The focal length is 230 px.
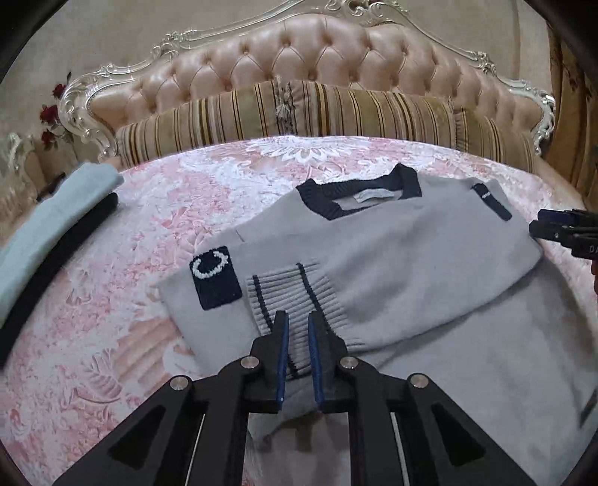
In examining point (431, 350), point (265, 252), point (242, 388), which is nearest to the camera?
point (242, 388)

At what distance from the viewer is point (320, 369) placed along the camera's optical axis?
0.077 m

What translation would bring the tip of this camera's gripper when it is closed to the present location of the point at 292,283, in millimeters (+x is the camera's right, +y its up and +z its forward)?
(-2, 20, 6)

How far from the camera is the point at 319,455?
0.283ft

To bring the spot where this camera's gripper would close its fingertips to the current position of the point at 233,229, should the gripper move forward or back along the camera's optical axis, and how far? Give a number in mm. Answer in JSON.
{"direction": "forward", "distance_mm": 53}

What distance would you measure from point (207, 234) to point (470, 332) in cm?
22.4

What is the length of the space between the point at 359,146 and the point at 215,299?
11.75 inches

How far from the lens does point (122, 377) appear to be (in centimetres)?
11.2

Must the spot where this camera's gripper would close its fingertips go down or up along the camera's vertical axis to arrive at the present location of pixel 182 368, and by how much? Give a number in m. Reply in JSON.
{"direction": "down", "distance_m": 0.034}

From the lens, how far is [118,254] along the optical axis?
0.187 m

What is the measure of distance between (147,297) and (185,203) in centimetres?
12.0

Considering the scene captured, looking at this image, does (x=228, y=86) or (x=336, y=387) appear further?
(x=228, y=86)

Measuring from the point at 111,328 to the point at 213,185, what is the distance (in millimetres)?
191

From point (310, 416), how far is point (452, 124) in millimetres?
792

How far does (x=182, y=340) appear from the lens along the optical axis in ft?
0.438

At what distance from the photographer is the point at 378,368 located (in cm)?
11.2

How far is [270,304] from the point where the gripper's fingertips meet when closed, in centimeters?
1.7

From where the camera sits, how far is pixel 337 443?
90mm

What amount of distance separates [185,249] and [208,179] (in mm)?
120

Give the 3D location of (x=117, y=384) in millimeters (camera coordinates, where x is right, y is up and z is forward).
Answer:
(-125, -88, 107)

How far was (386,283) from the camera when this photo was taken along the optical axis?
134mm

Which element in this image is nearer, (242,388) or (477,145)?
(242,388)

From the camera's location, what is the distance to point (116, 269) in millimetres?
174

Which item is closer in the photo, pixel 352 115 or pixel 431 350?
pixel 431 350

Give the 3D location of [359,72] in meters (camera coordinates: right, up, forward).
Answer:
(0.200, 0.584, 0.527)

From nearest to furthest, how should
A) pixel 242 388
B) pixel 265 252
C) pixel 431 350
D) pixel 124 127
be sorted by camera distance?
pixel 242 388 < pixel 431 350 < pixel 265 252 < pixel 124 127

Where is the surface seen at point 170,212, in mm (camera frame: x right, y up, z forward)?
(-137, 51, 223)
